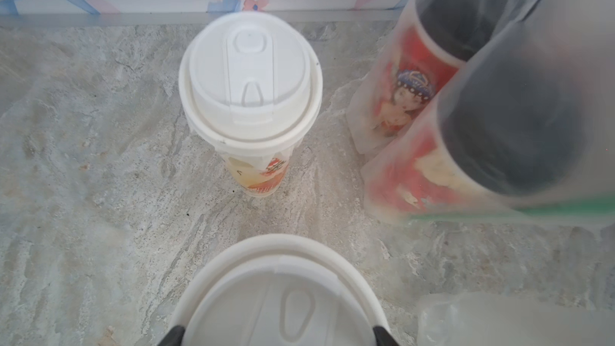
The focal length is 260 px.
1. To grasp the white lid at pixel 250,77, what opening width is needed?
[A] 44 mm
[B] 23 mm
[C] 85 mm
[C] 85 mm
